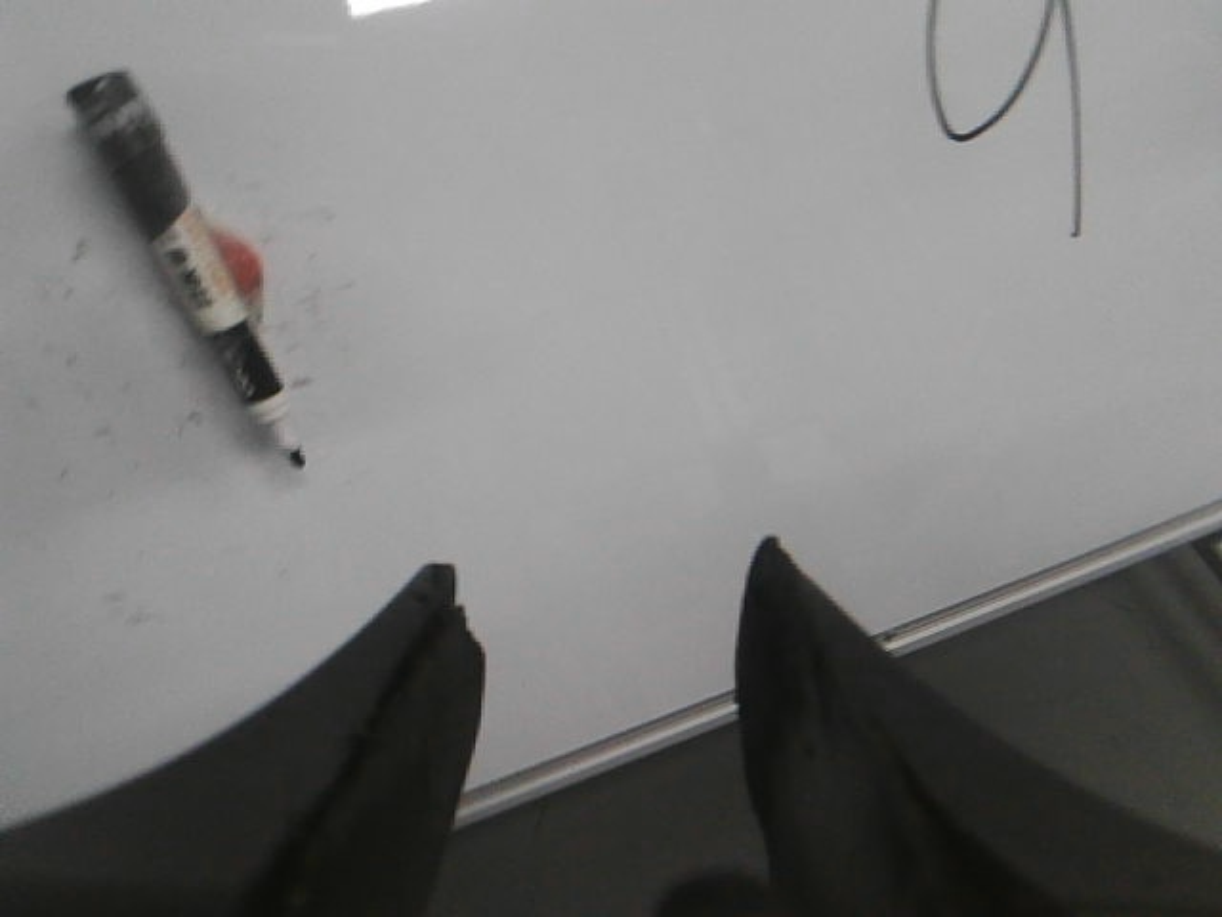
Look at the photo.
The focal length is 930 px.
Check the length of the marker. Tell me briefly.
Around 5.1 in long.
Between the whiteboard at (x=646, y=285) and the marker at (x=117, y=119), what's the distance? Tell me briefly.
7.3 in
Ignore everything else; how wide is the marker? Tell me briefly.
Looks like 0.7 in.
